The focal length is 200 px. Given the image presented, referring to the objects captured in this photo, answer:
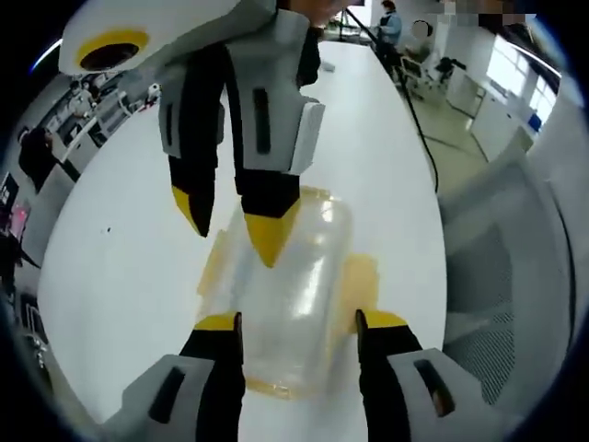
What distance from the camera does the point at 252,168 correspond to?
0.080 meters

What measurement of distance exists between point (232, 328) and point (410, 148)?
0.402m

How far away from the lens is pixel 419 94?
2.106 meters

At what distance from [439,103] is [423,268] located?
336.8 cm

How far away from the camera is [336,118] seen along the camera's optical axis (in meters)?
0.371

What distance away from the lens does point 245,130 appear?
7.1 centimetres

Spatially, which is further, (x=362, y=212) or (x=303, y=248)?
(x=362, y=212)

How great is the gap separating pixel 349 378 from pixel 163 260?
0.281 m

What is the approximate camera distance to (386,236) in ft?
0.769

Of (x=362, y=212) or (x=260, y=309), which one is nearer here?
(x=260, y=309)

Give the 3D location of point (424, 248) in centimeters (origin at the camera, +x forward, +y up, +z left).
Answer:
(22.2, -3.5, -16.8)

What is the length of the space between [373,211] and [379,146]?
15.0 cm

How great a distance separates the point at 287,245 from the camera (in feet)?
0.766

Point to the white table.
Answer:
(121, 267)

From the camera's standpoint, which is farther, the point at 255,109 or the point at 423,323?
the point at 423,323

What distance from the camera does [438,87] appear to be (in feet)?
7.726

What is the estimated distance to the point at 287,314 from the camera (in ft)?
0.634

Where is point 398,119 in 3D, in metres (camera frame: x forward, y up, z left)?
(0.380, 0.247, -0.237)
